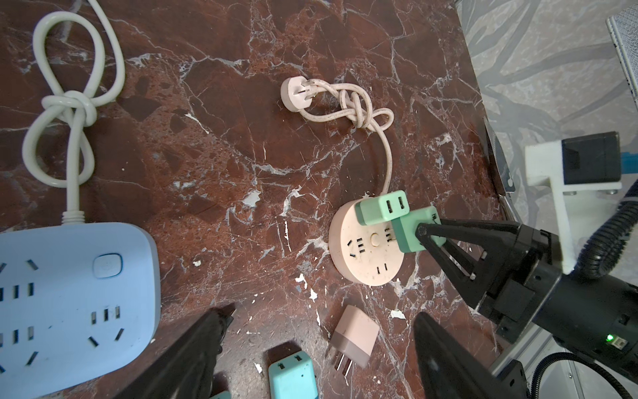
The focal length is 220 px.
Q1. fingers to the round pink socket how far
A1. Estimated at 17.8 cm.

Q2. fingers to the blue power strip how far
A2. Estimated at 17.5 cm.

